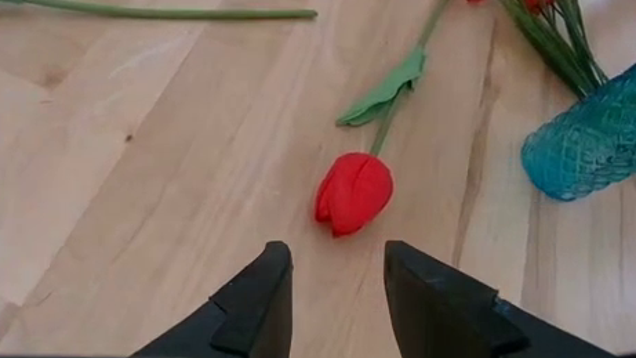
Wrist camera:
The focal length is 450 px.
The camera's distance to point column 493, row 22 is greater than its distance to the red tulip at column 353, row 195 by 14.4 centimeters.
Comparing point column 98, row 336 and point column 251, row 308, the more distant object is point column 98, row 336.
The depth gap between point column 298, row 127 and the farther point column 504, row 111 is 6.3 centimeters.
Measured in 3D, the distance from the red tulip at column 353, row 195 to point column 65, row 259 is 13.8 centimeters.
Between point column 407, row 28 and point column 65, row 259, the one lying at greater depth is point column 407, row 28.
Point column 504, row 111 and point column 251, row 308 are 30.5 centimeters apart.
